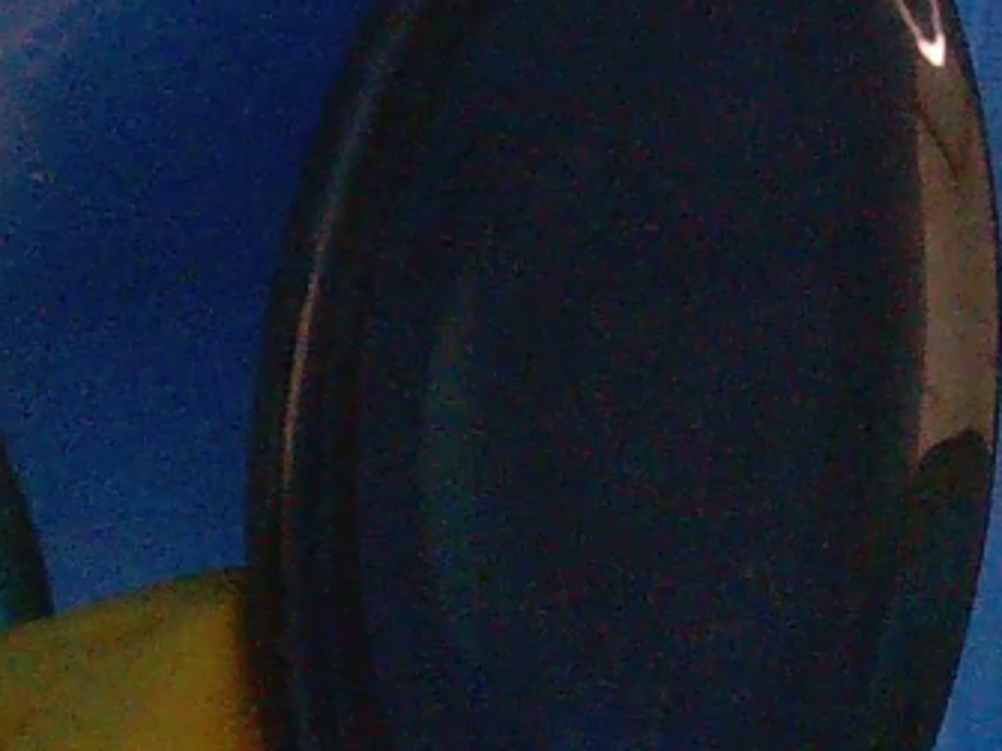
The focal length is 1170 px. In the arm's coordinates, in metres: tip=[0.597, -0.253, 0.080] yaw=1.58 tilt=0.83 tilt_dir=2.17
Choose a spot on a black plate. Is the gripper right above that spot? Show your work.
Black plate: at (626, 396)
Where the gripper would land: (456, 547)
Offset right in the picture ≈ 0.025 m
Offset up in the picture ≈ 0.011 m
Picture right, in the arm's axes = (cos(yaw), sin(yaw)) = (cos(1.58), sin(1.58)) = (-0.009, 1.000)
Picture up, in the arm's axes = (-sin(yaw), cos(yaw)) = (-1.000, -0.009)
Move = offset right × picture right + offset up × picture up = 0.025 × (-0.009, 1.000) + 0.011 × (-1.000, -0.009) = (-0.011, 0.025) m
Target = tip + move = (0.597, -0.253) + (-0.011, 0.025) = (0.586, -0.228) m
Distance to move = √((-0.011)² + 0.025²) = 0.027 m
Lined up (within 0.02 m)? 0.027 ≥ 0.02, so no
